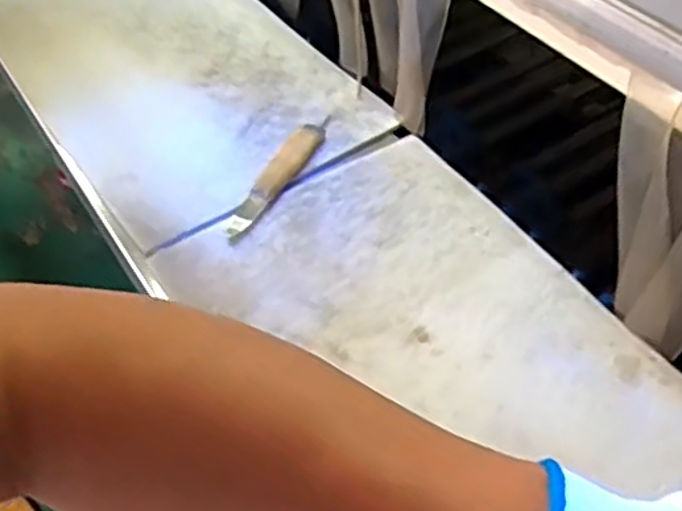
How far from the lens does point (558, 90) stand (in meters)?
0.939

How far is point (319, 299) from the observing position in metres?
0.699

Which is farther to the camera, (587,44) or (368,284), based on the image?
(368,284)

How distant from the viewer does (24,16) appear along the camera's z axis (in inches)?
42.93

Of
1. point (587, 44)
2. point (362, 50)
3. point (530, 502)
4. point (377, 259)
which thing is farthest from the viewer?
point (362, 50)

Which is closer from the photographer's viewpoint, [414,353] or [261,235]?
[414,353]

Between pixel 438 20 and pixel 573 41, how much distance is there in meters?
0.168

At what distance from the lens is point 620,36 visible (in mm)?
539

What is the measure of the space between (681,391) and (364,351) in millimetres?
241

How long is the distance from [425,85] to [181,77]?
1.007ft

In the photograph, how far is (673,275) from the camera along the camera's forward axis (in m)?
0.606

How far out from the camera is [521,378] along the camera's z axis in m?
0.643

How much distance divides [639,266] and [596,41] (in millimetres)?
176

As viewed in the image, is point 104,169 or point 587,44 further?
point 104,169

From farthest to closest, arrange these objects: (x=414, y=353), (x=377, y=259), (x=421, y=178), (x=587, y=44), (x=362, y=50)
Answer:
(x=362, y=50) > (x=421, y=178) > (x=377, y=259) > (x=414, y=353) > (x=587, y=44)

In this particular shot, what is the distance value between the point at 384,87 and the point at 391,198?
0.170 m

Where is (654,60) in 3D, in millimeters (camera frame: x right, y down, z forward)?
(200, -125, 523)

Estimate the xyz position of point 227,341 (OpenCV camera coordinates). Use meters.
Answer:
(-0.044, 0.033, 0.319)

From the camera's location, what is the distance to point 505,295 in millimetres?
692

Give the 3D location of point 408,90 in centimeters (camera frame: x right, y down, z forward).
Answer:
(6.8, -16.8, 83.3)

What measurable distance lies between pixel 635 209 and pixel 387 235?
231 millimetres

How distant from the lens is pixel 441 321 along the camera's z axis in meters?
0.676

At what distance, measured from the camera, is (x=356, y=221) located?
76.8 centimetres
